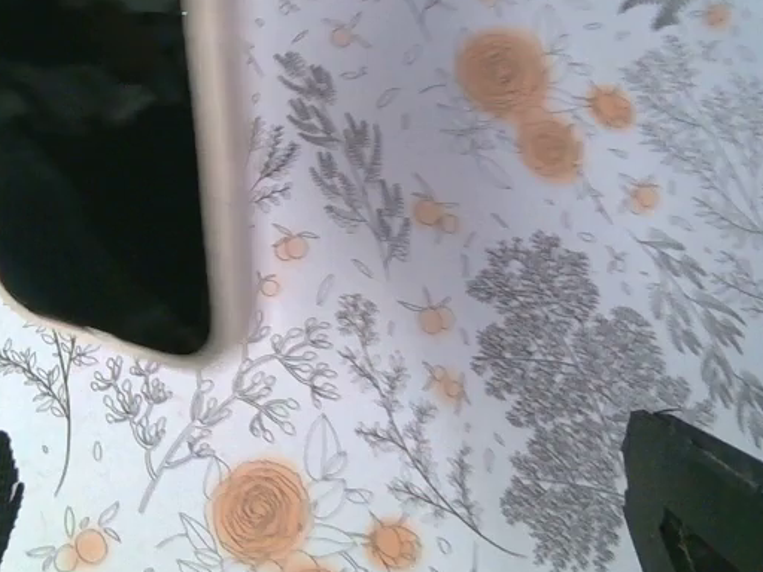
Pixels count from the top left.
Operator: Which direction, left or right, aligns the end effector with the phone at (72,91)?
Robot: left
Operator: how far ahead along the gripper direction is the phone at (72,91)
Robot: 4.6 cm
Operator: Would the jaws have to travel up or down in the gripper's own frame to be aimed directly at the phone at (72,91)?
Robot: up
